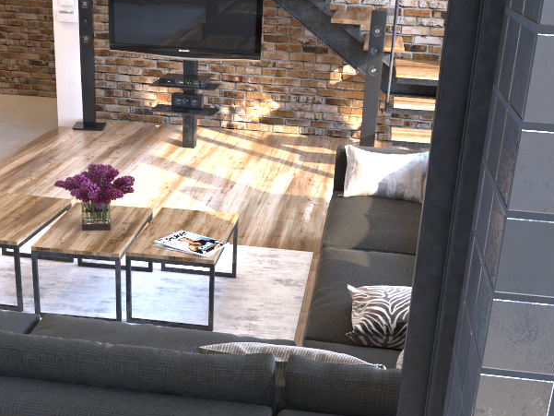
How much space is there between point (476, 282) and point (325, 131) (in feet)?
22.9

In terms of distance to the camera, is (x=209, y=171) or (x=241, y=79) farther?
(x=241, y=79)

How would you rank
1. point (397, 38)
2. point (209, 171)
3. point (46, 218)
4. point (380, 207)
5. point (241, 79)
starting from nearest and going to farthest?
point (46, 218) → point (380, 207) → point (209, 171) → point (397, 38) → point (241, 79)

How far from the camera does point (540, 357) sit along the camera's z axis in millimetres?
484

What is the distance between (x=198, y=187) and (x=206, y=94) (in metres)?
1.93

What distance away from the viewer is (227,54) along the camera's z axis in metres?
6.42

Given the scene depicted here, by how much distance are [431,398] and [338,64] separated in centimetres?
679

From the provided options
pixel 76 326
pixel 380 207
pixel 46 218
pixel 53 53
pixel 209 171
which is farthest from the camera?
pixel 53 53

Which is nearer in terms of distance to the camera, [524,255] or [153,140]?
[524,255]

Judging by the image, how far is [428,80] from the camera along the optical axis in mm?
6424

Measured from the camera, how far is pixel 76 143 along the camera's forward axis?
6781 millimetres

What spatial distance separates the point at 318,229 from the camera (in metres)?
5.08

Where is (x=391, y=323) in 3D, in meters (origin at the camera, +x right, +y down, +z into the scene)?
(0.40, 0.40, 2.82)

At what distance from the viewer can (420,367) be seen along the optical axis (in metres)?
0.68

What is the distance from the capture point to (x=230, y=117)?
7.54m

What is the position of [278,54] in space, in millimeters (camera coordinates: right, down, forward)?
(15, -1343, 7316)

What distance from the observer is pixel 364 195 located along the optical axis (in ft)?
14.7

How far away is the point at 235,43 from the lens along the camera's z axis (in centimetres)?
639

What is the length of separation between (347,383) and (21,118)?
7.15 metres

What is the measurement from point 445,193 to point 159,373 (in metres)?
1.52

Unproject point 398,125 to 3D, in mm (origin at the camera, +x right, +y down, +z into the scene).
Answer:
(1084, -727, 7377)

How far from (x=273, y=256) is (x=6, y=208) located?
1448 millimetres

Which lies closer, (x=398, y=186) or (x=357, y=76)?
(x=398, y=186)
